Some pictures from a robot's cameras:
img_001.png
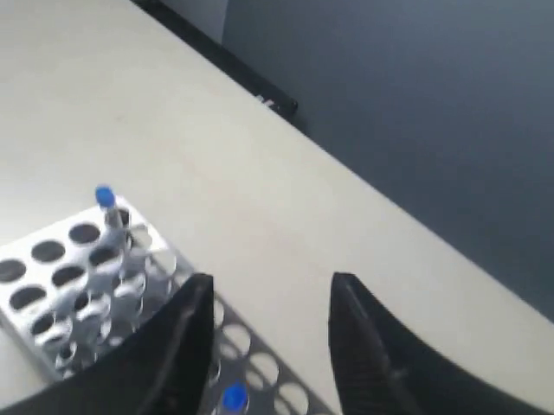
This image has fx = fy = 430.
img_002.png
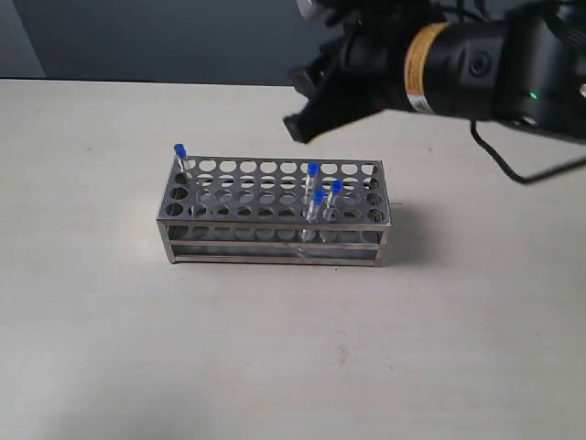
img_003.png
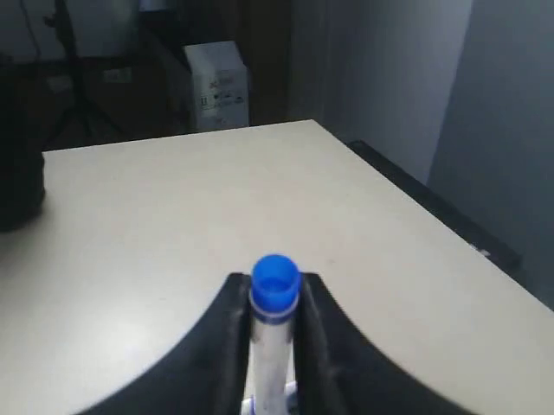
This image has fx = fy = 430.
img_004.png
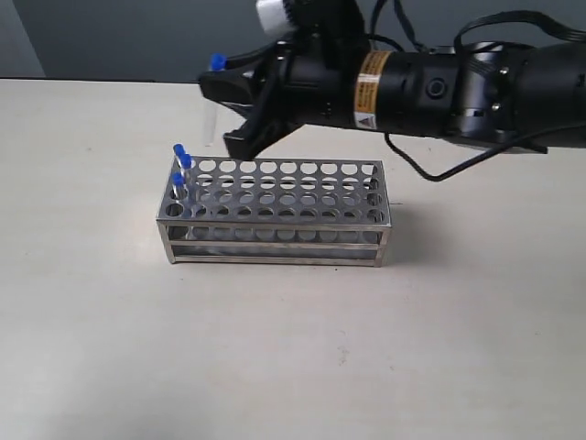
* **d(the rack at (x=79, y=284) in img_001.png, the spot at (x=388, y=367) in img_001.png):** 26.2 centimetres
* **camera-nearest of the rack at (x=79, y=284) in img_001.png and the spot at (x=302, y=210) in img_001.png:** the rack at (x=79, y=284) in img_001.png
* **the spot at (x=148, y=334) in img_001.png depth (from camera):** 8.3 centimetres
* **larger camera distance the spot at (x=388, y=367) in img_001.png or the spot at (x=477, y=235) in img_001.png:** the spot at (x=477, y=235) in img_001.png
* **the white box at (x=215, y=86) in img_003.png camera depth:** 153.3 centimetres
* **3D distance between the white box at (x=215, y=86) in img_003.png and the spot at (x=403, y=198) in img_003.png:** 103.4 centimetres
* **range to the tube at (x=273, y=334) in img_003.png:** 11.1 centimetres
